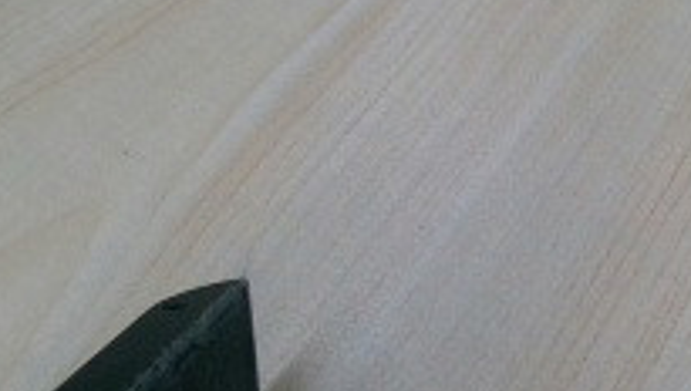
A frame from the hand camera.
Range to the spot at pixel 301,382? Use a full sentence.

Relative to the camera, the spot at pixel 301,382 sits at a depth of 0.107m.

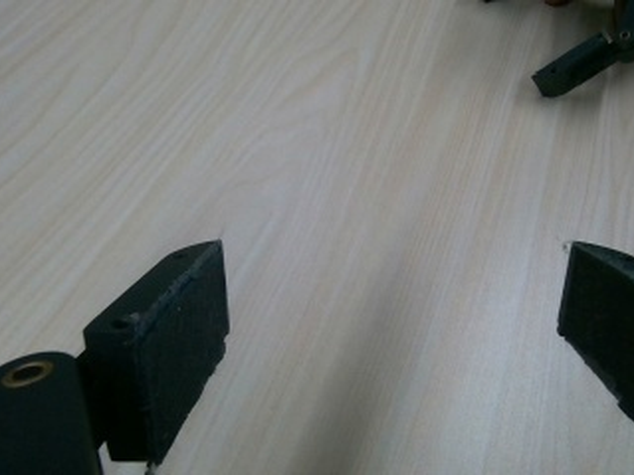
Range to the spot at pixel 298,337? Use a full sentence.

Relative to the camera, the spot at pixel 298,337 sits at a depth of 0.184m.

